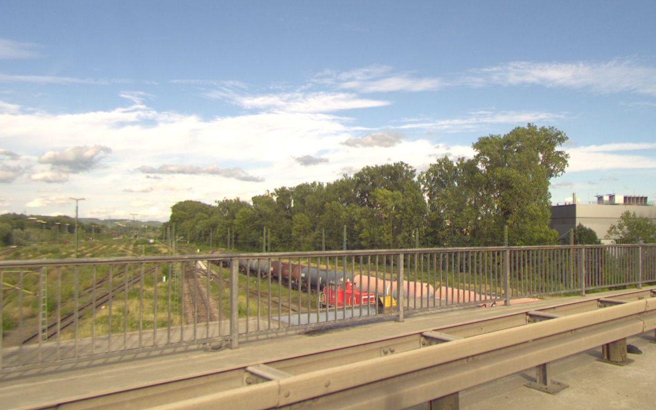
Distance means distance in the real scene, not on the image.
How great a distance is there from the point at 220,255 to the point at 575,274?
7.33m

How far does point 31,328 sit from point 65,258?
58068mm

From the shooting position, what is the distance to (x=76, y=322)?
56.7 meters

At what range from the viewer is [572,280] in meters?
9.36

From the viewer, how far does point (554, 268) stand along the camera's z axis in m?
8.97

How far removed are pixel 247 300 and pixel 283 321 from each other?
17.8 meters

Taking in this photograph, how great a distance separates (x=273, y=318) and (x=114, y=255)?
54888 millimetres

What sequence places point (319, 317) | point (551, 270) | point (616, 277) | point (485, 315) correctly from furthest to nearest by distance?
point (319, 317)
point (485, 315)
point (616, 277)
point (551, 270)

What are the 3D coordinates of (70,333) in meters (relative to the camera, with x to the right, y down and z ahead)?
(-25.12, 12.08, 49.74)

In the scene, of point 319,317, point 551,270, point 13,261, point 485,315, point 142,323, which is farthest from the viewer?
point 319,317

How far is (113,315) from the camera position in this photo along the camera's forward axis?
52.1 meters

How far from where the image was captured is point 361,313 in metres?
54.2

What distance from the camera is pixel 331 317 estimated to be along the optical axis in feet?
190

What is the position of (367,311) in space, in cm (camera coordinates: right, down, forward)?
(452, 1147, 5491)

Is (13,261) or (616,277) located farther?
(616,277)

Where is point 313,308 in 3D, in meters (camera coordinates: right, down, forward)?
(-1.80, 12.45, 61.78)

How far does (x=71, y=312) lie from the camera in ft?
208

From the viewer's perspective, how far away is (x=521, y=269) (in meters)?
8.36

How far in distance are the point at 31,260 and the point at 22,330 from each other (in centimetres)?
5693

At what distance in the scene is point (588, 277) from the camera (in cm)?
959

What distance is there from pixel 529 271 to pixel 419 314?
4453 centimetres

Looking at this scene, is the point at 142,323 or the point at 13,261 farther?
the point at 142,323
